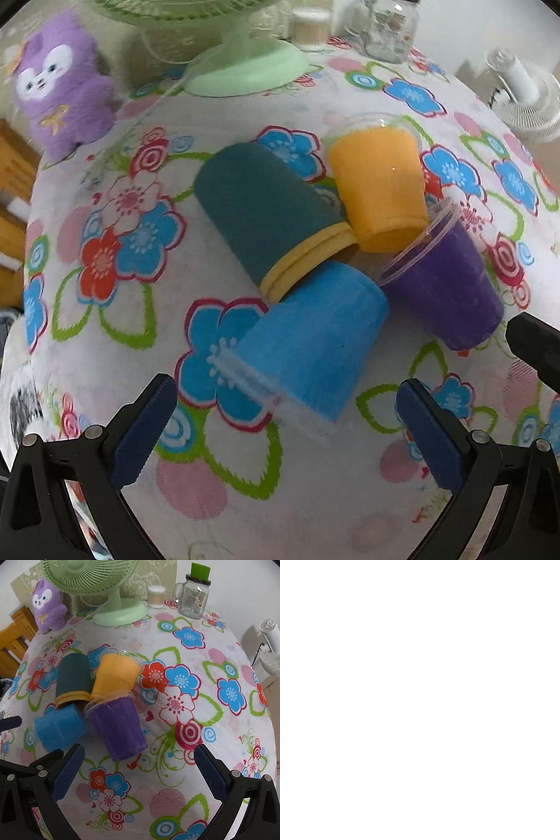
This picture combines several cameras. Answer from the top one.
Give the depth of the orange cup seen at 377,181 relative to the camera.
14.4 cm
how far between the dark green cup seen at 259,211 and the flowered tablecloth seen at 119,353
15.3 cm
Depth of the blue cup seen at 309,345 from the viewer?
11.2 cm
How much distance lies between the purple cup seen at 443,284 and the blue cup seen at 309,345, point to point?
7.7 cm
